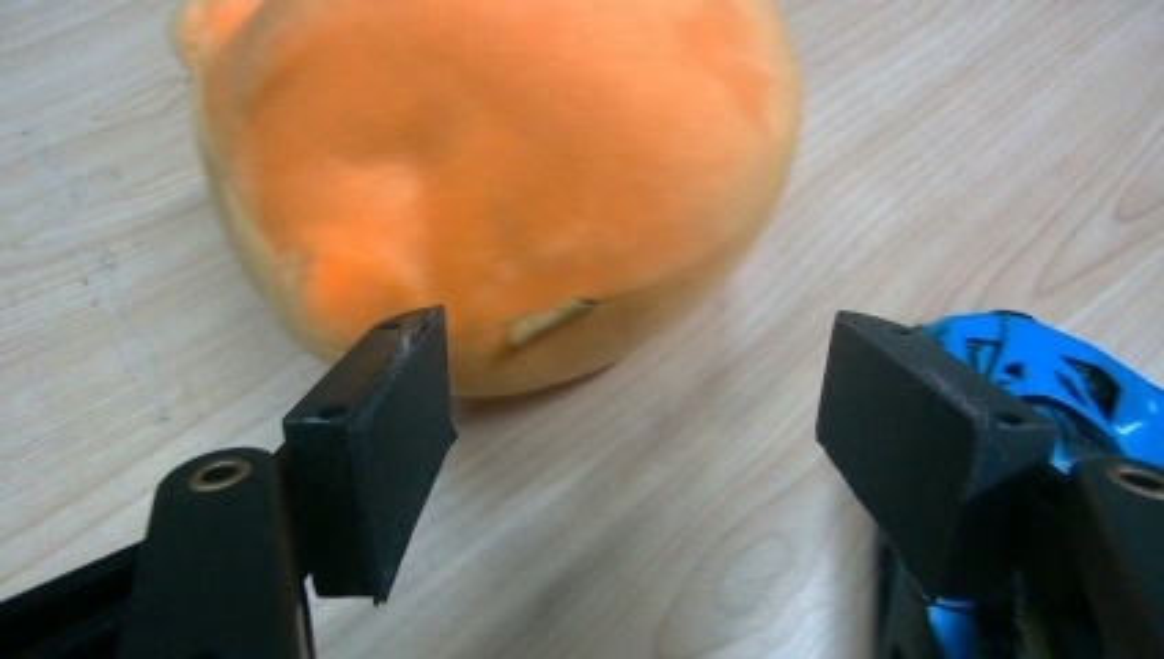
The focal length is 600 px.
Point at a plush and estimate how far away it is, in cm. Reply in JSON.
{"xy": [495, 177], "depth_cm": 11.7}
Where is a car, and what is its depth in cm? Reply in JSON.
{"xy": [1044, 377], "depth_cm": 15.5}
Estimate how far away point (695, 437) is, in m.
0.17
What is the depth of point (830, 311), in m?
0.19
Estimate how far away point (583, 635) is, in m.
0.15
